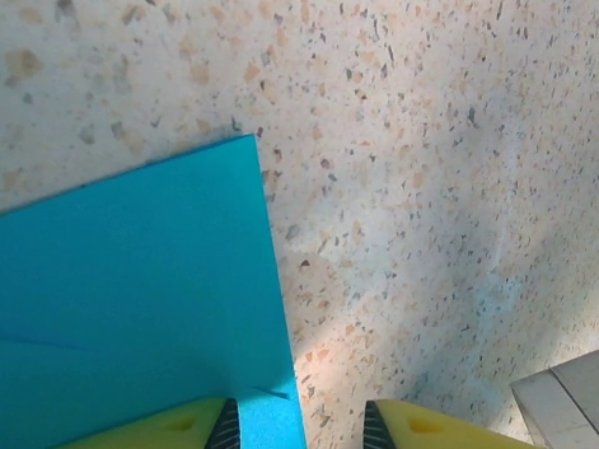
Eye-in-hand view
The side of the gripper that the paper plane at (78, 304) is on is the left.
